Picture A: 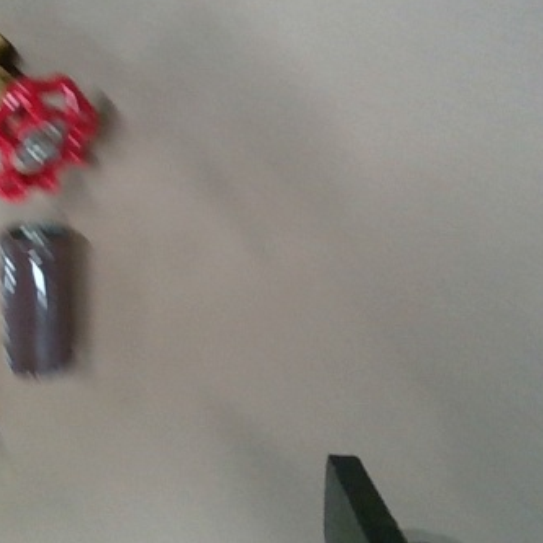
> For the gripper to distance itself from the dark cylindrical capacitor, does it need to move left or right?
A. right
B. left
A. right
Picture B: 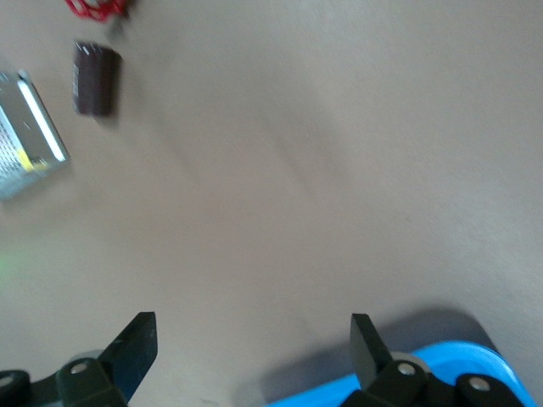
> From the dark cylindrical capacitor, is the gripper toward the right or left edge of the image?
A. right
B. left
A. right
